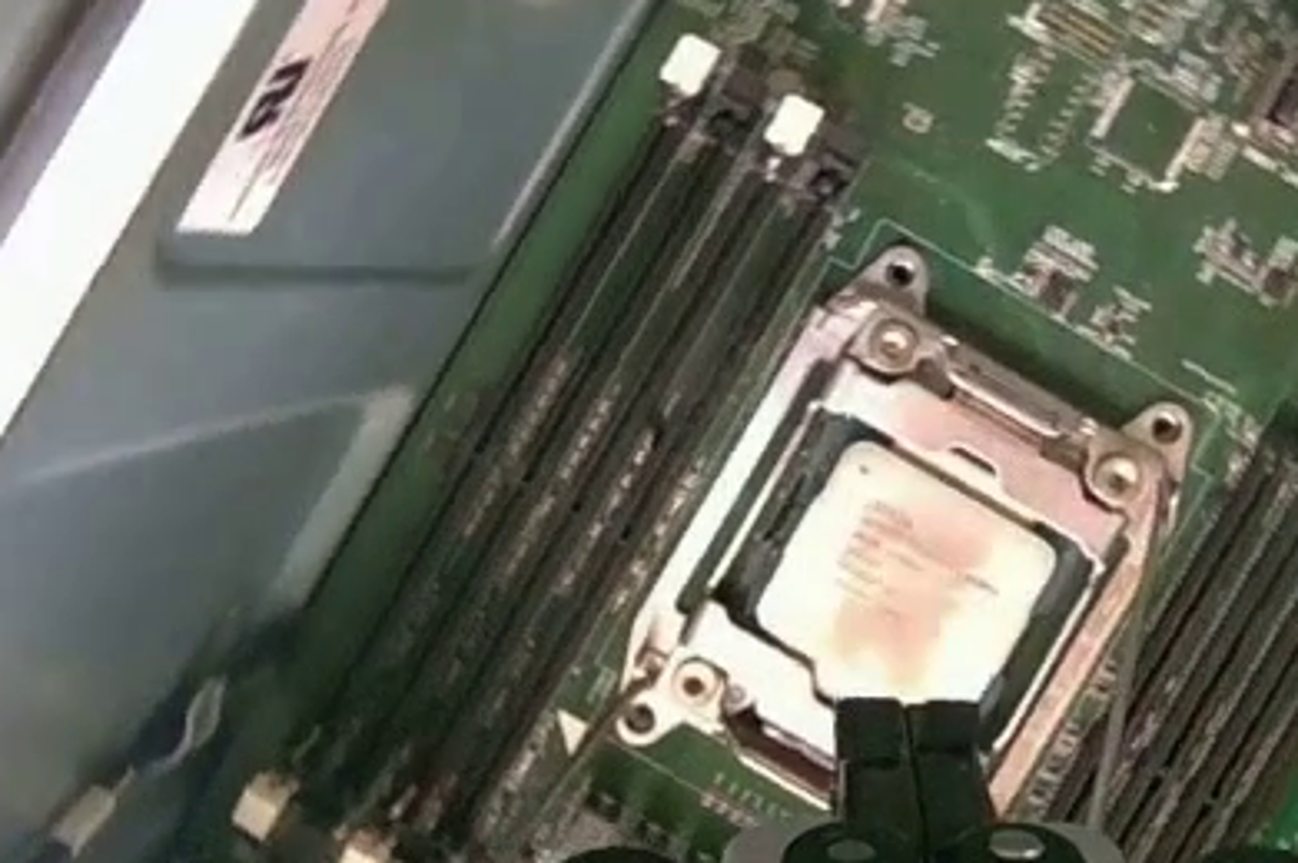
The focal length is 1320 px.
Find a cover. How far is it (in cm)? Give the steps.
Location: (1007, 399)
Edge pixels: (784, 788), (1019, 376)
Size in the image = sqrt((1019 - 784)^2 + (788 - 376)^2) = 474 px
True size: about 8.4 cm
Depth = focal length * true size / size in the image = 1320 * 8.4 / 474 = 23.4 cm
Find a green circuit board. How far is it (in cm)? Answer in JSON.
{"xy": [1166, 107], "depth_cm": 24.0}
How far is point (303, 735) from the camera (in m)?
0.237
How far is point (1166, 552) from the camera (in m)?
0.238
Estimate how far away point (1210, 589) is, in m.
0.235
